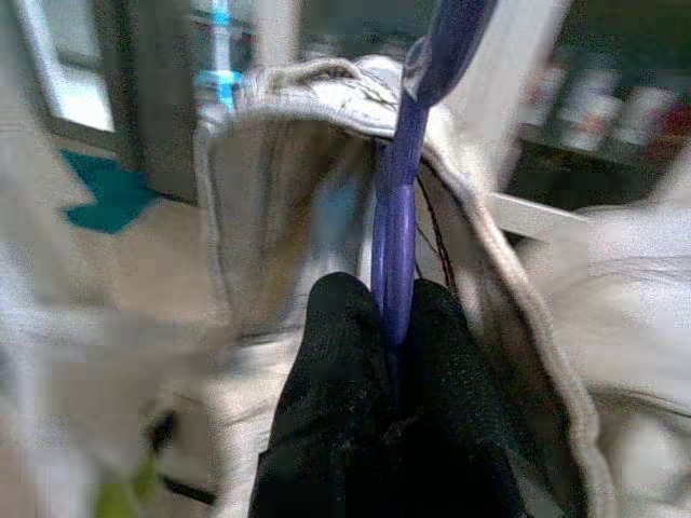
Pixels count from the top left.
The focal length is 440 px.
Estimate the distance from the camera to the surface at (x=315, y=356). I need it in cm. Leave out the unit. 6.7
what depth is the surface at (x=308, y=375) at
I need it in cm. Leave out the unit. 6.4
Determine whether the surface at (x=407, y=327) is positioned at a distance of less than 4 cm from the camera. No.
What's the camera's distance to the surface at (x=298, y=359) (cm)? Leave out the unit. 6.9
Of the surface at (x=412, y=301) and the surface at (x=483, y=89), is the latter farther from the camera? Yes.
Taking depth into account, what's the distance between the surface at (x=315, y=356) and the surface at (x=407, y=327) (cm)? Leave out the unit. 1.7
How much distance separates the camera from the surface at (x=384, y=373) (cm)? Leave out the unit. 6.4
Work out how far the surface at (x=298, y=359) is from the surface at (x=384, y=373). I need it in cm. Leave out the unit. 1.4
